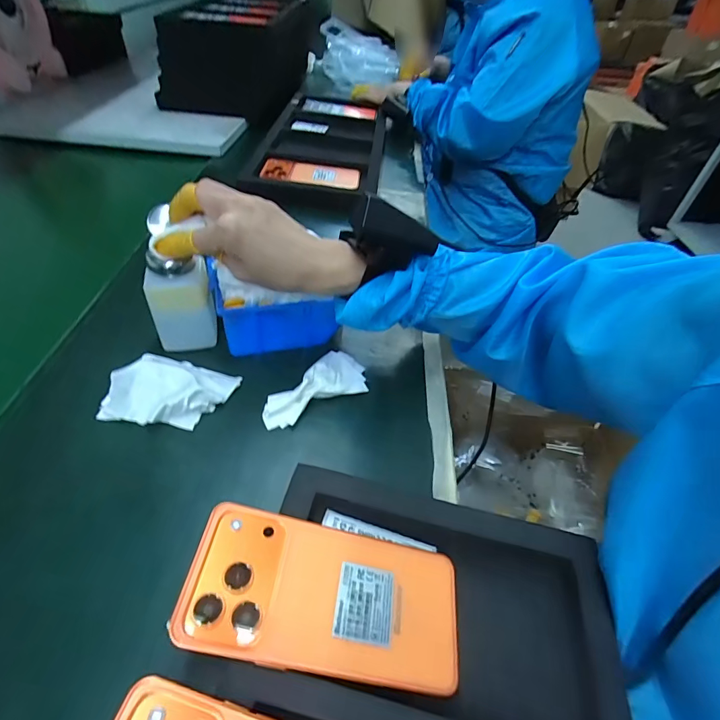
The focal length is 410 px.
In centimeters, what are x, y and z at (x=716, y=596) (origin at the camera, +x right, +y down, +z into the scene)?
(18.1, 12.0, 20.6)

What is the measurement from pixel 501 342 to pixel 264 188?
1.426 ft

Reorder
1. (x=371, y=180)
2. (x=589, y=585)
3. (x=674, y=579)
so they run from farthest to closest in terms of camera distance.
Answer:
1. (x=371, y=180)
2. (x=589, y=585)
3. (x=674, y=579)

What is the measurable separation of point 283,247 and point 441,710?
0.311 m

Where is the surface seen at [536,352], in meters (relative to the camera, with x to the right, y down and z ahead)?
(0.153, -0.006, 0.351)

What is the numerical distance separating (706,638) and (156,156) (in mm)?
897

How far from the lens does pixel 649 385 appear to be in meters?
0.257

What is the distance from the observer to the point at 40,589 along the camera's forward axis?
0.259m

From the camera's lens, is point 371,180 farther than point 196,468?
Yes

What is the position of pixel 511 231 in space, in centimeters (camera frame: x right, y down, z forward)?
(35.2, -29.9, 94.1)

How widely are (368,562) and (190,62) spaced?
2.842 feet

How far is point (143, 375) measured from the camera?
1.146 ft

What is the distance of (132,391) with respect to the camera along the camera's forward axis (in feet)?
1.137

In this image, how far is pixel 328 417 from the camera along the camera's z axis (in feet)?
1.208

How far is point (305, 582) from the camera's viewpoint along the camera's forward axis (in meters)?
0.243

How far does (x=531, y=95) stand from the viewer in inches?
28.56

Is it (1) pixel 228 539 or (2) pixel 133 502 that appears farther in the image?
(2) pixel 133 502

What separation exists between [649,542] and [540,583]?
0.070m

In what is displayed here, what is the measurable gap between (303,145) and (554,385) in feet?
1.996

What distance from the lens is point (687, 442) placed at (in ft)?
0.723

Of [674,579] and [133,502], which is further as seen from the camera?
[133,502]

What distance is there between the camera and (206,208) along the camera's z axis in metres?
0.314

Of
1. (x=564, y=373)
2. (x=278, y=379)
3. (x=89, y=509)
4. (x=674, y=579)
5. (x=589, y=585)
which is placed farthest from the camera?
(x=278, y=379)
